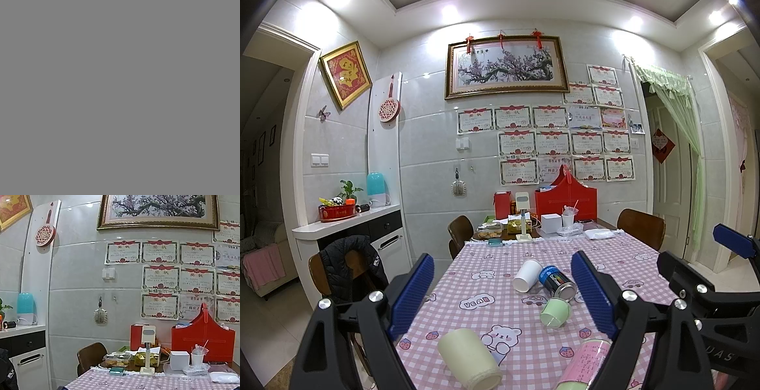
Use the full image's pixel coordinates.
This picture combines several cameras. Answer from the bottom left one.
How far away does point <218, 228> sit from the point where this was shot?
1.35 m
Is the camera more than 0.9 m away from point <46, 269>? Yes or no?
yes
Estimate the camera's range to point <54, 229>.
1.70 m
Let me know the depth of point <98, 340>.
1.55 m
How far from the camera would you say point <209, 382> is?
0.75 m
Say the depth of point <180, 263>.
1.43 m
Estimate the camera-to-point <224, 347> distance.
1.09 m
